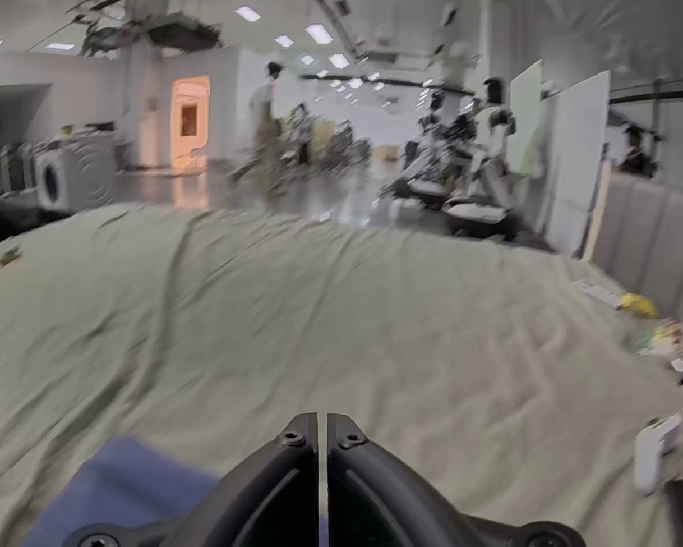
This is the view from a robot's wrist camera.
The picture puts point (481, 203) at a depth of 2.8 meters.
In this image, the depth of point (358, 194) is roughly 4.8 meters.
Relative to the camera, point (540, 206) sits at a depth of 3.3 meters.
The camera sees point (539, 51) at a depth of 4.4 meters.
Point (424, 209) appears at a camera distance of 3.8 meters.
